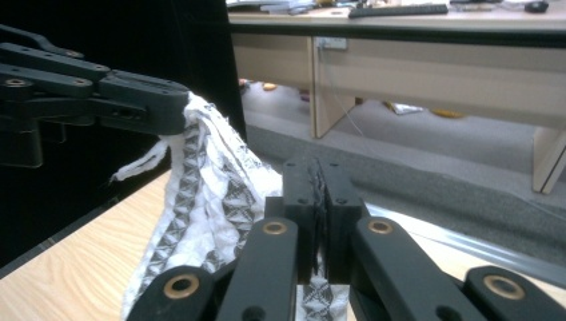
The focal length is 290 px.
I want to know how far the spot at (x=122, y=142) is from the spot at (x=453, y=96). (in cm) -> The 3D distance between the spot at (x=122, y=142) and the spot at (x=453, y=96) comes to 145.1 centimetres.
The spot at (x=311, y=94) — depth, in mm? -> Seen from the camera, the spot at (x=311, y=94) lies at a depth of 1689 millimetres.
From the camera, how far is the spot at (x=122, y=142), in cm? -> The camera sees the spot at (x=122, y=142) at a depth of 118.8 centimetres.
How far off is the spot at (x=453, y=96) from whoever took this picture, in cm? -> From where the picture was taken, the spot at (x=453, y=96) is about 130.4 centimetres away.
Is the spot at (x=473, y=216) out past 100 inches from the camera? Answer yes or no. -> no
